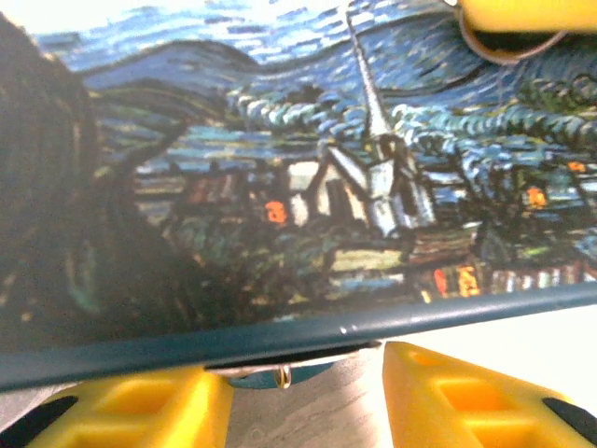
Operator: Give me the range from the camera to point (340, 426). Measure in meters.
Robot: 0.10m.
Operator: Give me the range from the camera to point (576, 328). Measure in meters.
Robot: 0.13m.
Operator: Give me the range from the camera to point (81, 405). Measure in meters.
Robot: 0.06m.
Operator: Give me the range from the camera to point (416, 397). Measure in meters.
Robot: 0.06m.
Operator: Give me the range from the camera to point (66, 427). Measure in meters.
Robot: 0.06m.
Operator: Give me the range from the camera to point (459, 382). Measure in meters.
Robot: 0.07m.
